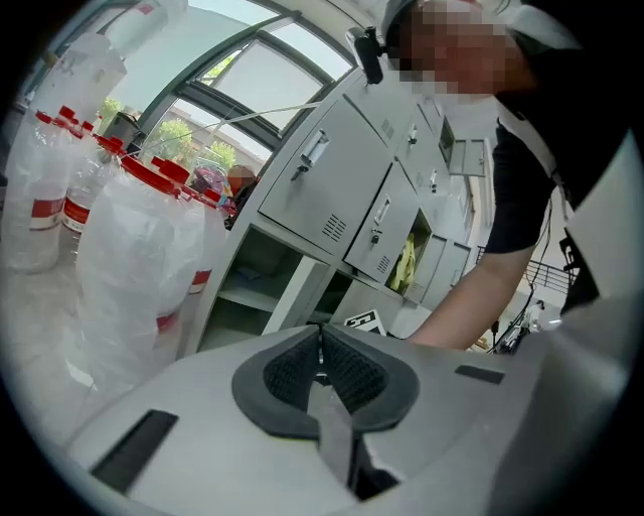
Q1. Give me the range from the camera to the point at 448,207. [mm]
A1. about 835mm

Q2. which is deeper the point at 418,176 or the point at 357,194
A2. the point at 418,176

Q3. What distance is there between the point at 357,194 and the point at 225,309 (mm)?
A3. about 717mm

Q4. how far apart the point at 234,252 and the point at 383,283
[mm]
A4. about 594mm

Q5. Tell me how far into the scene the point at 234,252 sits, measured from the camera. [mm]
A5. about 333mm

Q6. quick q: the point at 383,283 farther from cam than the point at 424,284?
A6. no

